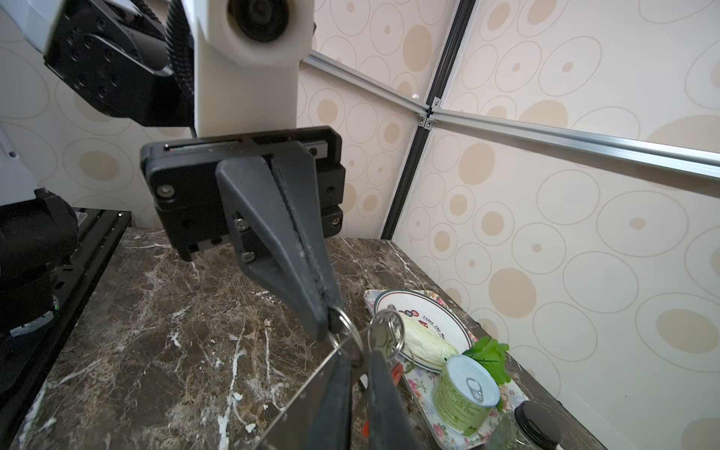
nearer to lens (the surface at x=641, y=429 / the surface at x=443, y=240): The surface at x=641, y=429.
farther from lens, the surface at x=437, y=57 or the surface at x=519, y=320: The surface at x=437, y=57.
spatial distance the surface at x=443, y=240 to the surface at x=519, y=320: 26.7 cm.
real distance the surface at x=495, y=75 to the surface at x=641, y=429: 71.4 cm.
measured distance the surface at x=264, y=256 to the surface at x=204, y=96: 7.9 cm.
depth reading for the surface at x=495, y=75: 64.4 cm.
